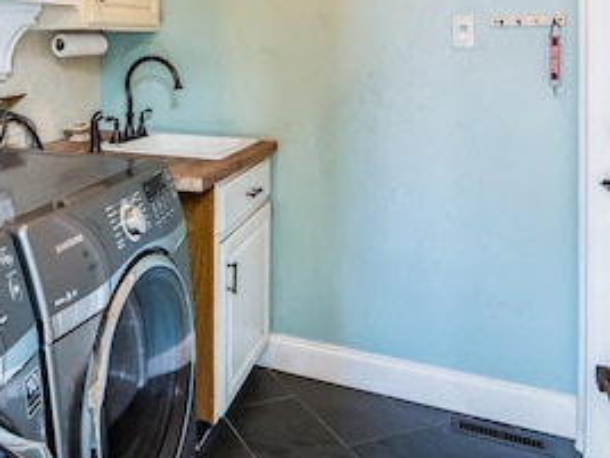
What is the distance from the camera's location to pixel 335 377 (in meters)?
2.81

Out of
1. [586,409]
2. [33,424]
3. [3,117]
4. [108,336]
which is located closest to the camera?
[33,424]

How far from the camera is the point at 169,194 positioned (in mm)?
1622

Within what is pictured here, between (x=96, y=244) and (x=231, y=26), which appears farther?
(x=231, y=26)

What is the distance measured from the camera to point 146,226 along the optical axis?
4.78 feet

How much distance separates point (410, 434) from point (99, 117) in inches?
63.3

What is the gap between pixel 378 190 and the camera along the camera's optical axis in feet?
8.75

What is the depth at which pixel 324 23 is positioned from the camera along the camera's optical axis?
2.58m

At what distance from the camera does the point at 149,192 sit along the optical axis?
1522 mm

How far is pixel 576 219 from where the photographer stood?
2491mm

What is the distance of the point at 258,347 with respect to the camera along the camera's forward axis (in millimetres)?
2688

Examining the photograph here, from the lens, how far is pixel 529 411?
2.64 meters

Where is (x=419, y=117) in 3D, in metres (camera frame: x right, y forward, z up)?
(0.39, 2.58, 0.41)

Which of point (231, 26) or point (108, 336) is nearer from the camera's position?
point (108, 336)

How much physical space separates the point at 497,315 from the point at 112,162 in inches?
61.3

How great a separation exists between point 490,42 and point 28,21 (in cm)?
157

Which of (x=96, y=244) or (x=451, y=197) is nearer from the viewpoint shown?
(x=96, y=244)

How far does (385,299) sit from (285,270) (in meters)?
0.39

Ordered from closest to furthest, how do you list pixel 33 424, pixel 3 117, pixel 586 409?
1. pixel 33 424
2. pixel 3 117
3. pixel 586 409

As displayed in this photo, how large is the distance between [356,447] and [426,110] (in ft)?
3.92

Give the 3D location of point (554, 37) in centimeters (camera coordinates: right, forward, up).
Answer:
(78, 240, 64)

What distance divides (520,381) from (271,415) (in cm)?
87

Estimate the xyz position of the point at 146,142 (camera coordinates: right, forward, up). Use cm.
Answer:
(-64, 262, 35)
